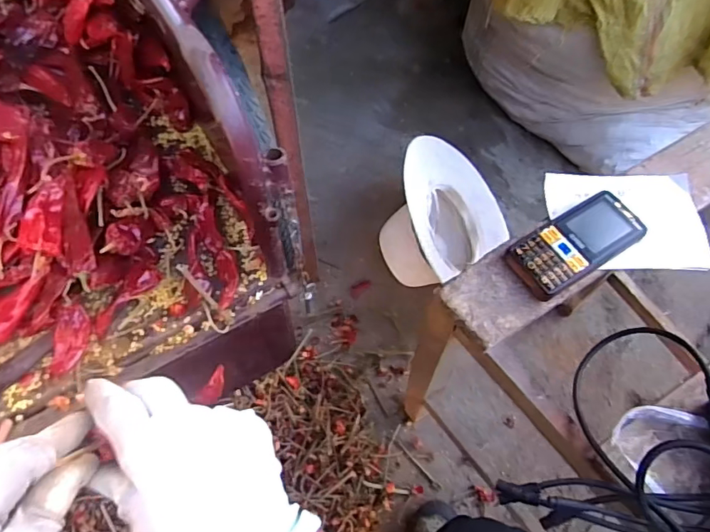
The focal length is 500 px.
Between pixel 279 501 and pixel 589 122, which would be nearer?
pixel 279 501

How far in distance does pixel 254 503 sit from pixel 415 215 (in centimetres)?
53.3

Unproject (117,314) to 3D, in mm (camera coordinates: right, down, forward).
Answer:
(-227, 47, 481)

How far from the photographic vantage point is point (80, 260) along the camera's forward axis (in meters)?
0.45

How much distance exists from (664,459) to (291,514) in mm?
289

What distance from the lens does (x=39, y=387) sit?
44.8cm

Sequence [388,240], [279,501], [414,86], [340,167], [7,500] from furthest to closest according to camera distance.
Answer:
1. [414,86]
2. [340,167]
3. [388,240]
4. [279,501]
5. [7,500]

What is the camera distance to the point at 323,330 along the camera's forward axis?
889 mm

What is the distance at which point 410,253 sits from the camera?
0.85 m

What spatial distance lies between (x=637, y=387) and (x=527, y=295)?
0.52m

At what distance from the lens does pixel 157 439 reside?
0.28 metres

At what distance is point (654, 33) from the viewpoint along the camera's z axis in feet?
2.37

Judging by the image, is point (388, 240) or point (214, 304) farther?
point (388, 240)

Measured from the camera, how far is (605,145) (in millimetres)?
1004

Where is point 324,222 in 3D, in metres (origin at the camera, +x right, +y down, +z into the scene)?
(-0.060, -0.086, 1.003)

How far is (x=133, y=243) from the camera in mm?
477

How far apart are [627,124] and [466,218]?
37.5 centimetres

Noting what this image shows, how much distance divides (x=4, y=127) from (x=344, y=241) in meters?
0.58

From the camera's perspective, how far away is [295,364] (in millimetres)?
839

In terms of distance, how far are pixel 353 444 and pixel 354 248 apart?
0.37 metres

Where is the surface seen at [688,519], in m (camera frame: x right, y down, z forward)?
(0.243, 0.185, 0.361)

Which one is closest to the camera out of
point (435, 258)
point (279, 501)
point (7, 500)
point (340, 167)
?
point (7, 500)

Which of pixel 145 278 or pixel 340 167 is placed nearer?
pixel 145 278
